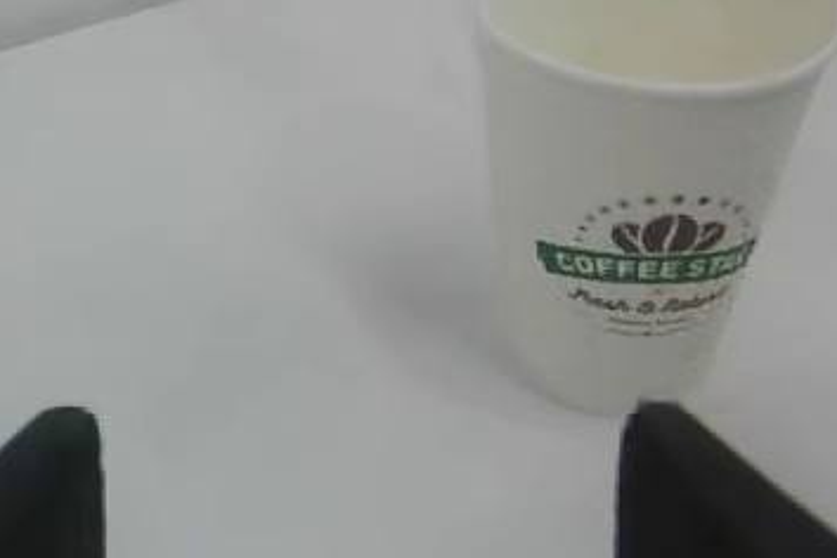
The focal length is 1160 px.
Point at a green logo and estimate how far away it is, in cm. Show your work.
Location: (646, 263)
Endpoints: (553, 276), (751, 256)
Apparent size = √((751 − 553)² + (276 − 256)²) = 199 px
Actual size ≈ 4.8 cm
Depth = focal length × actual size ÷ apparent size = 1160 × 4.8 ÷ 199 = 28.0 cm
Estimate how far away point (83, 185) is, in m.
0.41
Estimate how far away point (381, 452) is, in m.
0.31
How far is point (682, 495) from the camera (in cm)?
10.1
